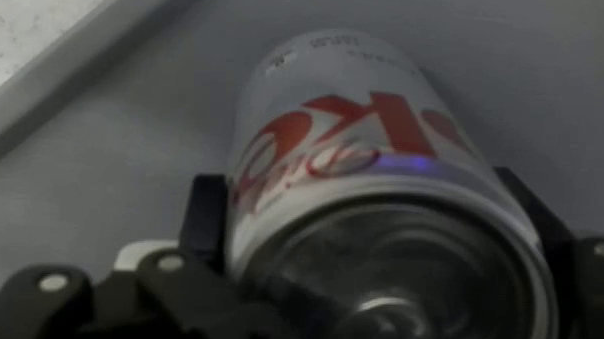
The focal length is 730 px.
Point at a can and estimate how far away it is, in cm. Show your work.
Pixel: (385, 245)
Opposite edges: (229, 200), (515, 200)
Size in the image = 515 − 229 = 286 px
True size ≈ 5.3 cm
Distance = focal length × true size ÷ size in the image = 730 × 5.3 ÷ 286 = 13.5 cm
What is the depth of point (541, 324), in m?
0.13
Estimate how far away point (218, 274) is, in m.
0.13
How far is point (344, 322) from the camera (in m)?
0.13
